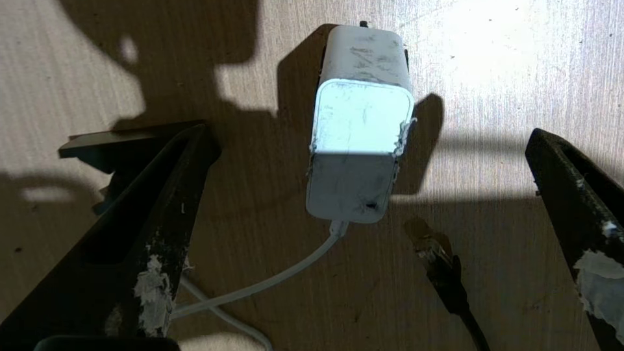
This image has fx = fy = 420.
the depth at the adapter at <360, 127>? Reply in plain English.
I'd say 13.1 centimeters.
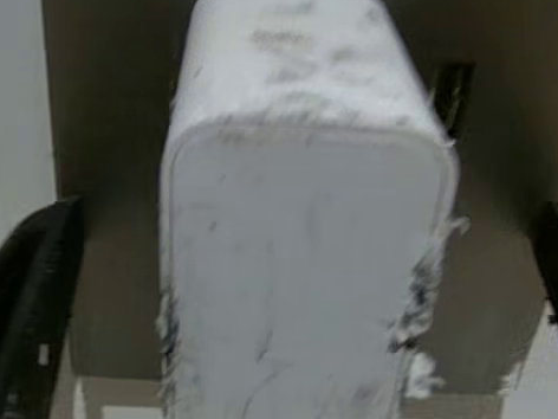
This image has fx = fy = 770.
the depth at the point at <507, 315>? Reply in plain English.
I'd say 13.7 centimeters.
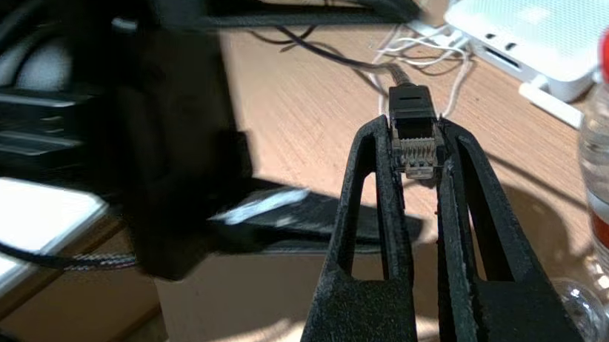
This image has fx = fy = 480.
the depth at the point at <430, 150>? Reply in plain English.
I'd say 10.7 centimeters.
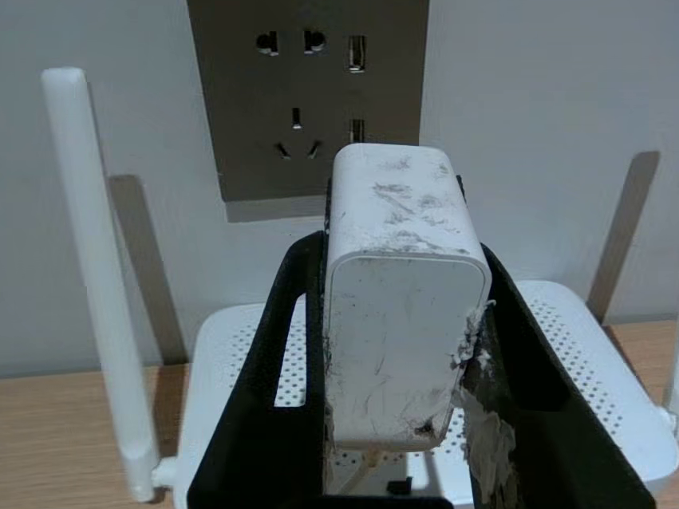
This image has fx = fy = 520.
the depth at the scuffed white cube at <402, 299>? Reply in plain English.
I'd say 9.1 centimeters.
